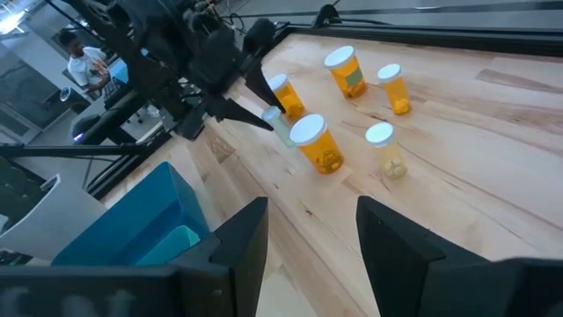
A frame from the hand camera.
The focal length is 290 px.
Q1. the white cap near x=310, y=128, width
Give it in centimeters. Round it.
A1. About 4 cm across.

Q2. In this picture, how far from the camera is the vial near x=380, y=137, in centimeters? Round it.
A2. Depth: 27 cm.

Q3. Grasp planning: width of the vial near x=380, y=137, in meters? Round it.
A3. Looks like 0.02 m.

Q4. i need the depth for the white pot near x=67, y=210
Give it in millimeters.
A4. It's 497 mm away.

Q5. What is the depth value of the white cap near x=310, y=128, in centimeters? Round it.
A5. That's 33 cm.

